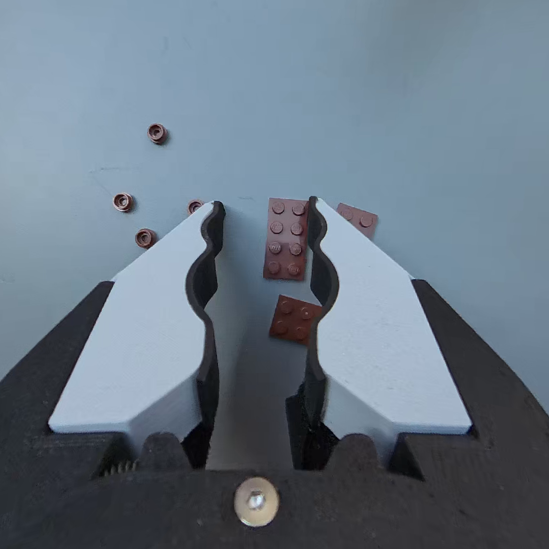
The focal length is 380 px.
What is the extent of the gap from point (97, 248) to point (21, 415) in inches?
3.87

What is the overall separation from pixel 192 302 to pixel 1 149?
0.127 metres

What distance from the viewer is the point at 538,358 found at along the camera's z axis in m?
0.157

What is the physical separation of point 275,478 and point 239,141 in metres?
0.129

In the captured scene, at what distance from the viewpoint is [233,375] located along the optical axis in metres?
0.156

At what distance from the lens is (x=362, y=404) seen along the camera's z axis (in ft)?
0.226

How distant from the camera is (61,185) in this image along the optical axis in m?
0.152

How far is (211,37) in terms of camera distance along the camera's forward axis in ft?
0.495

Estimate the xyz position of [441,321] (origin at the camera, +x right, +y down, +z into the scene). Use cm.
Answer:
(3.6, 0.9, 8.4)

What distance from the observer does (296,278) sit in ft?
0.501

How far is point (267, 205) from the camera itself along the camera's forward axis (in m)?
0.154

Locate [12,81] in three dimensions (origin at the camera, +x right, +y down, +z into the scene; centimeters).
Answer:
(-11.1, -8.2, 15.0)

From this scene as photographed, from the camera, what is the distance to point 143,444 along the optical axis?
0.067m

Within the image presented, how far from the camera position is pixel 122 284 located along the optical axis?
93mm

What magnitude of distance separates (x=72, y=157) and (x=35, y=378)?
0.368 feet

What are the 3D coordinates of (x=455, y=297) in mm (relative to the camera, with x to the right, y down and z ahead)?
(72, 8, 156)
